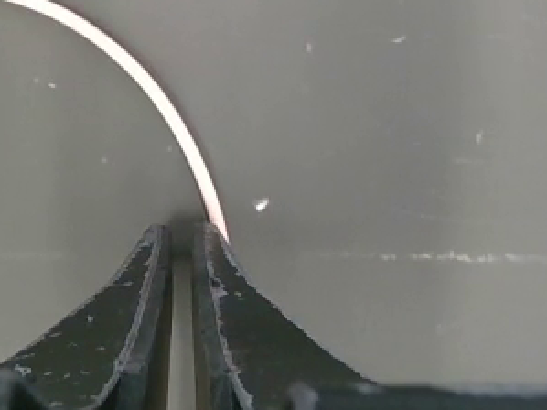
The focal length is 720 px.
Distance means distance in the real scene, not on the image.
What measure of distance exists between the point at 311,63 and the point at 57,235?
0.217 feet

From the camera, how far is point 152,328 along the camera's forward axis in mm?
94

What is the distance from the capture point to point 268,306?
102mm

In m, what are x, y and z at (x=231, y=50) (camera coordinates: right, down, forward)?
(-0.009, -0.033, 0.152)

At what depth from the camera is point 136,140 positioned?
0.15 m

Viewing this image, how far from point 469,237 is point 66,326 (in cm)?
9.6

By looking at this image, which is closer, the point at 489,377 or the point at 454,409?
the point at 454,409

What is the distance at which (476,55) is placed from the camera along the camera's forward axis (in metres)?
0.16

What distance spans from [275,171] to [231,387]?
0.279 feet

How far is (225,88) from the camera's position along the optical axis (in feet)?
0.50

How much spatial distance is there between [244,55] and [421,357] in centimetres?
7.5

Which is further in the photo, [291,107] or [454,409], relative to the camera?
[291,107]

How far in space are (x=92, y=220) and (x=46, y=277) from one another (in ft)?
0.05

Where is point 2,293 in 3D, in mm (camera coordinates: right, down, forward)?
(-59, 19, 153)

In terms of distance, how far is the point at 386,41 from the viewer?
154mm

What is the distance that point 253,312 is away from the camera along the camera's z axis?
0.327ft

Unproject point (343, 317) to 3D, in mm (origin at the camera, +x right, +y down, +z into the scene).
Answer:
(14, 24, 159)

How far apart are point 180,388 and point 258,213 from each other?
42mm

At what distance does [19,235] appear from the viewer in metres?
0.15

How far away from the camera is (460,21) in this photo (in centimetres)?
15.5

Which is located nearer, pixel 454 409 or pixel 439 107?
pixel 454 409
